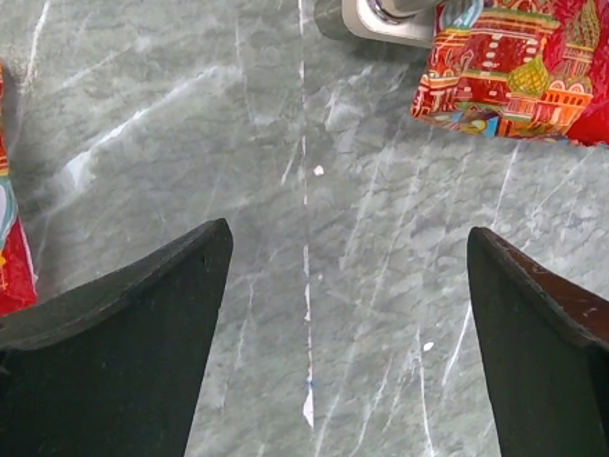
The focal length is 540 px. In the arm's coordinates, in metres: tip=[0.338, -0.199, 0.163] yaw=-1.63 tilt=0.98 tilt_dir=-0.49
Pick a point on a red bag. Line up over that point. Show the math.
Red bag: at (588, 54)
Where the gripper would land: (204, 197)
Gap right in the picture: about 0.152 m
Gap up in the picture: about 0.071 m
Picture right, in the arm's axes = (cos(yaw), sin(yaw)) = (cos(-1.63), sin(-1.63)) = (-0.059, -0.998)
Picture up, in the arm's axes = (-sin(yaw), cos(yaw)) = (0.998, -0.059)
Move = gap right * picture right + gap up * picture up = 0.152 * (-0.059, -0.998) + 0.071 * (0.998, -0.059) = (0.062, -0.156) m
Target = tip + move = (0.338, -0.199) + (0.062, -0.156) = (0.400, -0.355) m
Length of the move = sqrt(0.062^2 + (-0.156)^2) = 0.168 m
Lined up to begin with (within 0.02 m)? 0.168 >= 0.02, so no
